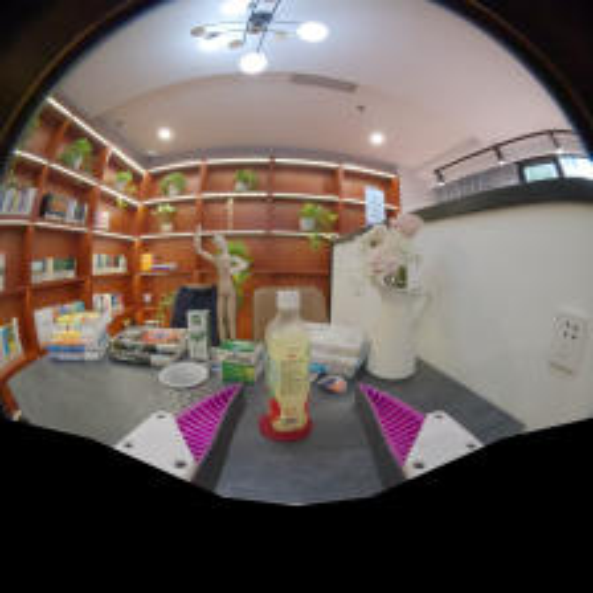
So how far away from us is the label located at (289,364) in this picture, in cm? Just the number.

27.6

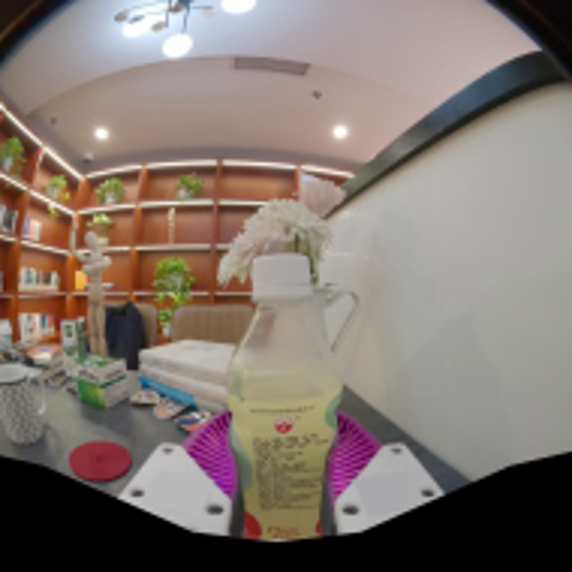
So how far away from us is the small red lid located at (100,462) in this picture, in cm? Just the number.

18.9

